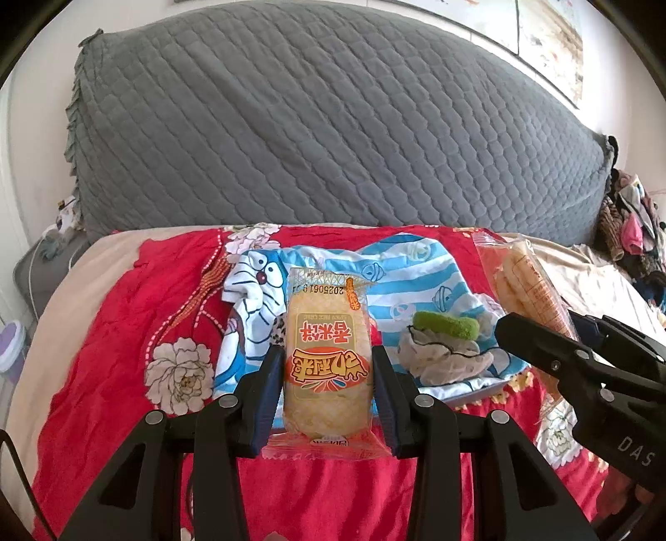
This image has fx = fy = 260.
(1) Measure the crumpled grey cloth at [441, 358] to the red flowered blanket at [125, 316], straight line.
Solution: Roughly 385mm.
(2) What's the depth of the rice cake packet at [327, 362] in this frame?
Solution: I'd estimate 106mm.
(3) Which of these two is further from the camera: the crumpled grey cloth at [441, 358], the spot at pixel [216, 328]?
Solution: Probably the spot at pixel [216, 328].
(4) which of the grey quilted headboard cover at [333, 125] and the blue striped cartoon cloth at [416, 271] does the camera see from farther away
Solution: The grey quilted headboard cover is the farther one.
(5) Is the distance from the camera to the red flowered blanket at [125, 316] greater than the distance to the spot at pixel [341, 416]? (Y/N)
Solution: Y
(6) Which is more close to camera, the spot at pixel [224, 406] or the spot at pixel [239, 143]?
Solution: The spot at pixel [224, 406], by the look of it.
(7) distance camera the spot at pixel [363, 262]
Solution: Around 359mm.
